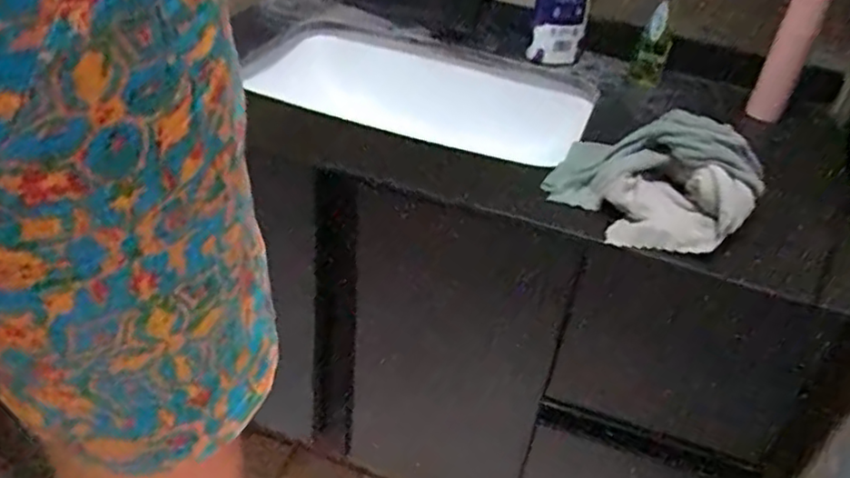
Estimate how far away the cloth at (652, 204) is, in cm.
73.7
